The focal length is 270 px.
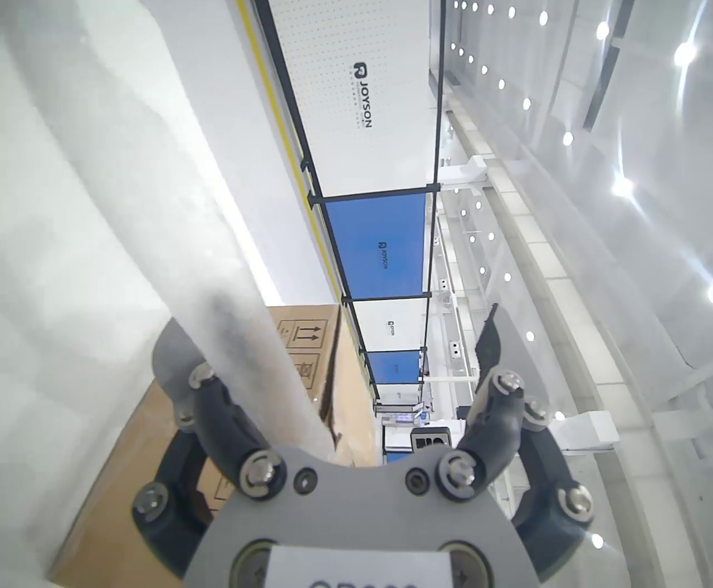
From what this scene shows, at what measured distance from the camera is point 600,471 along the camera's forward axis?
4.40 meters

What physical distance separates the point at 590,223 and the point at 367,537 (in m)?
6.55

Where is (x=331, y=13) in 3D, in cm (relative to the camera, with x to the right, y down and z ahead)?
(-18.3, -165.5, 146.0)

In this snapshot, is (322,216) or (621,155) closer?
(322,216)

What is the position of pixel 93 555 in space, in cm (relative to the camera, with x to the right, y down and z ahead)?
(-16.9, 16.4, 14.3)

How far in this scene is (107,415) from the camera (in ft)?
0.64

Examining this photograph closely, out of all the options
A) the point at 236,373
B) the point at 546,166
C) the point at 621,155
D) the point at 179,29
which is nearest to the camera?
the point at 236,373

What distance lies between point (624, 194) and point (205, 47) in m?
5.83

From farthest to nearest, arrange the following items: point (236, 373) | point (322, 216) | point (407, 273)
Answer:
point (407, 273), point (322, 216), point (236, 373)

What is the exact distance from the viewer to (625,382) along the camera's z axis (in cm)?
444.3

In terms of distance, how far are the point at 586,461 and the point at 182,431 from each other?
682.4cm

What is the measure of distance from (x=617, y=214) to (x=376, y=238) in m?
4.54

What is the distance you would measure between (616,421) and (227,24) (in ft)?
22.53

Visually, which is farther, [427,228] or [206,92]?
[427,228]

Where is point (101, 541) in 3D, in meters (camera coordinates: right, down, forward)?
(-0.167, 0.158, 0.149)

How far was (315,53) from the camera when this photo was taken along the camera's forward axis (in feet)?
5.29

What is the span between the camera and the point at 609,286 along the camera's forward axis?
15.109ft

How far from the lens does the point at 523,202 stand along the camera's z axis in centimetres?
612.1

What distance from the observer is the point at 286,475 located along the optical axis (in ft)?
0.19

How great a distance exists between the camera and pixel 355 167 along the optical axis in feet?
7.09

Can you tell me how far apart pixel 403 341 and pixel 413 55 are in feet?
10.79

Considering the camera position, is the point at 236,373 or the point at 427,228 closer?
the point at 236,373

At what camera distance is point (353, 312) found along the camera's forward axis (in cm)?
357.3
